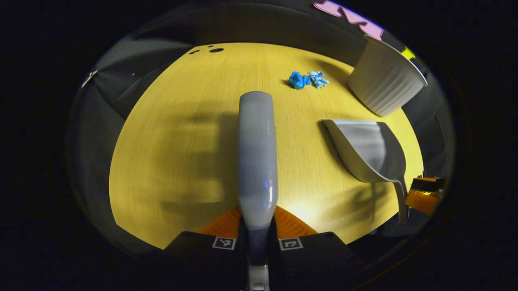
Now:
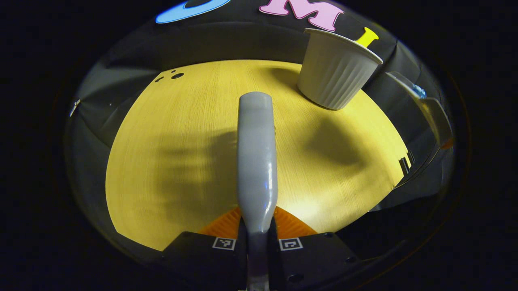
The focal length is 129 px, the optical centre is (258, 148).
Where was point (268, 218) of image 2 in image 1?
on the gripper
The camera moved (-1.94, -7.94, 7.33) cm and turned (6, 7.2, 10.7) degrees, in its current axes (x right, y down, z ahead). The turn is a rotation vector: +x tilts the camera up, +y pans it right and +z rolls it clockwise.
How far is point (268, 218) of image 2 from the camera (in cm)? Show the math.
In image 1: it moves with the camera, so can't triangulate
Depth by eye ≈ 9.4 cm
